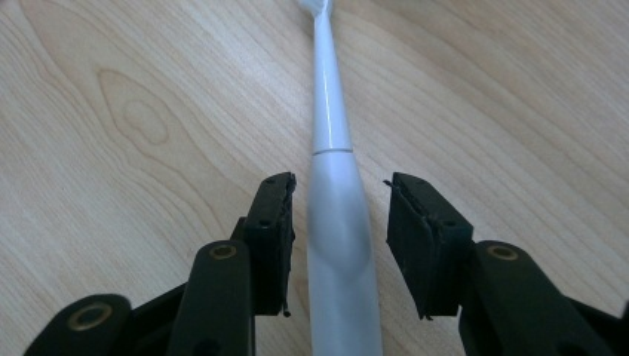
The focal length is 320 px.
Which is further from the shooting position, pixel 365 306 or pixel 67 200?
pixel 67 200

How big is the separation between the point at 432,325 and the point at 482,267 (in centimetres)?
7.7

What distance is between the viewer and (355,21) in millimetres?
142

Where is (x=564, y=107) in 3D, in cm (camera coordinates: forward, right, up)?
(13.6, 10.7, 3.0)

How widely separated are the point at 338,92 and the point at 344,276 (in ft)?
0.243

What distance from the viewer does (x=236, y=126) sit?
0.138 metres

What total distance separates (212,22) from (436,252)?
0.439 ft

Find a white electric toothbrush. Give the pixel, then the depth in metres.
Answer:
[327,111], 0.126 metres

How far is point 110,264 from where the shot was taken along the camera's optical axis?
132mm

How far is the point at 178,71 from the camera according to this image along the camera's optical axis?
0.465 feet

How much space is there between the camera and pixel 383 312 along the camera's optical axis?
0.128 m

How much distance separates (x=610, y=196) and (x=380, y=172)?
9.5 centimetres

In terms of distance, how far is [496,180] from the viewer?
0.437ft

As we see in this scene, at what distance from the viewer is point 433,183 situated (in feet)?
0.439

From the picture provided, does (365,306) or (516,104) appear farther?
(516,104)

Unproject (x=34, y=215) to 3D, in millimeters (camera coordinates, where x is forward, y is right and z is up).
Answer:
(136, -118, -16)

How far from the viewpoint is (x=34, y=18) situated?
0.478ft

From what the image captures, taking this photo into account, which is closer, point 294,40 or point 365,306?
point 365,306
